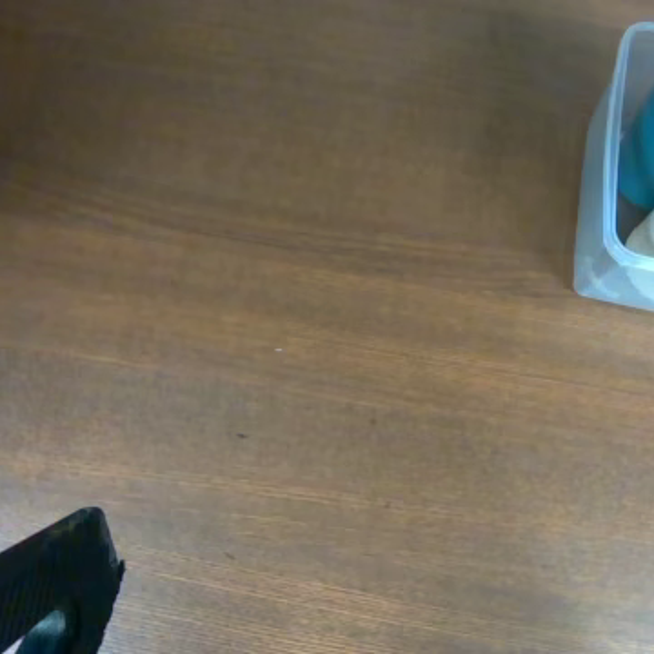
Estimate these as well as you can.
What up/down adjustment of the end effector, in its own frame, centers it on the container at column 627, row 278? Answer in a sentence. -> In the tool frame, the vertical correction needed to align with the container at column 627, row 278 is 7.0 cm down.
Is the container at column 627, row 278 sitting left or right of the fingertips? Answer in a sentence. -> In this image, the container at column 627, row 278 sits on the gripper's right.
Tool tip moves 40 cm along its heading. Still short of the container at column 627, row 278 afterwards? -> no
